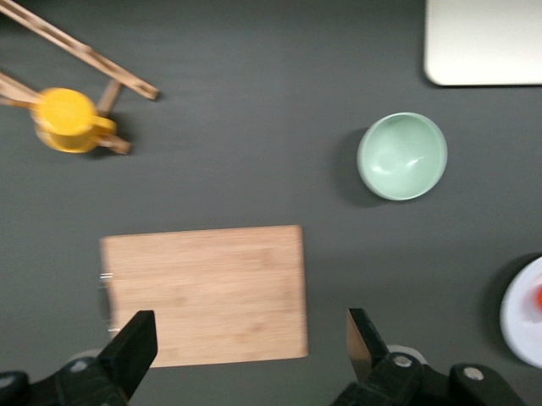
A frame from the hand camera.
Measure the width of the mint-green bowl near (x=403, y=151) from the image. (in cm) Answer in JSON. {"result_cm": 13.7}
